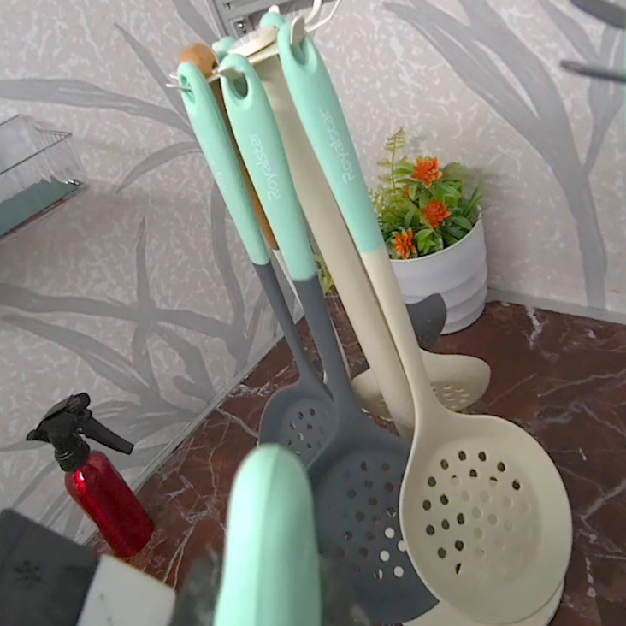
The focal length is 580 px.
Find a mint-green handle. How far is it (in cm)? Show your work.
Pixel: (195, 89)
Edge pixels: (184, 62), (265, 263)
Size in pixels = √((265 - 184)² + (263 - 62)²) = 217 px
Physical size ≈ 11.0 cm
Distance from the camera = focal length · physical size / size in pixels = 580 · 11.0 / 217 = 29.4 cm
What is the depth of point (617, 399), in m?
0.516
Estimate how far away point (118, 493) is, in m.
0.583
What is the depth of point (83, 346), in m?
0.706
